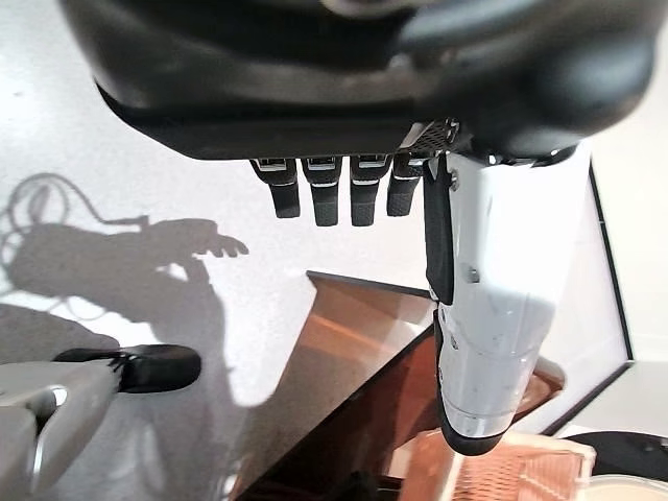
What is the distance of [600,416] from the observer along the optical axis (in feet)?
3.395

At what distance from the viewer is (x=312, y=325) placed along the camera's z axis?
24.27 inches

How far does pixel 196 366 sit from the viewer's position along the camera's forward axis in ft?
1.585

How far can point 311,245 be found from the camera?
2.084 ft

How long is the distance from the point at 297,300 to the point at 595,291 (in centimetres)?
132.6

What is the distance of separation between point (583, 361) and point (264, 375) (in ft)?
3.983

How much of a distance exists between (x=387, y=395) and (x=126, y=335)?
13.97 inches

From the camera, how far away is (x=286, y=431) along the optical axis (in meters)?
0.563

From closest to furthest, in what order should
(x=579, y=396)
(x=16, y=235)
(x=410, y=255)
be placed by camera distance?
(x=16, y=235)
(x=410, y=255)
(x=579, y=396)

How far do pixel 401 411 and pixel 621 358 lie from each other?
1509 millimetres

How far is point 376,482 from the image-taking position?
12.03 inches

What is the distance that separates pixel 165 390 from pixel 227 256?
206mm

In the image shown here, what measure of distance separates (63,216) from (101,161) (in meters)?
0.089

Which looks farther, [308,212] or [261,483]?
[308,212]

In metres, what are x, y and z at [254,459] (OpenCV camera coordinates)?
(-0.144, 0.338, 0.528)

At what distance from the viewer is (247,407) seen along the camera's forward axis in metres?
0.532

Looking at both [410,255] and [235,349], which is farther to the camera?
[410,255]

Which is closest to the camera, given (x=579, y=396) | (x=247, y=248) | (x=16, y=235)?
(x=16, y=235)

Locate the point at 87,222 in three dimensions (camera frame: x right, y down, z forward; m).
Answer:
(-0.343, -0.030, 0.444)

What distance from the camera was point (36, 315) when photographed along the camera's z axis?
405mm

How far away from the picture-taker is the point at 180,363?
0.462 metres

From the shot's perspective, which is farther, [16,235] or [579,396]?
[579,396]

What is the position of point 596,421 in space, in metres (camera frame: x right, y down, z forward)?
(0.762, 0.536, 1.017)
